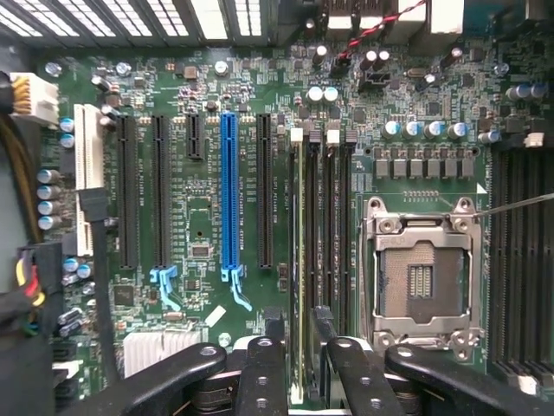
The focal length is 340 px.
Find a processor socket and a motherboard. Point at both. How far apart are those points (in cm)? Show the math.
Processor socket: pixel (421, 276), depth ≈ 21.2 cm
Motherboard: pixel (272, 184), depth ≈ 20.8 cm
Offset in the image plane ≈ 11.0 cm
Depth offset = 21.2 - 20.8 = 0.4 cm
Total distance = sqrt(offset in the image plane^2 + depth offset^2) = sqrt(11.0^2 + 0.4^2) = 11.0 cm
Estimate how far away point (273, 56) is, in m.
0.207
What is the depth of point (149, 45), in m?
0.204
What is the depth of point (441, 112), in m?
0.210
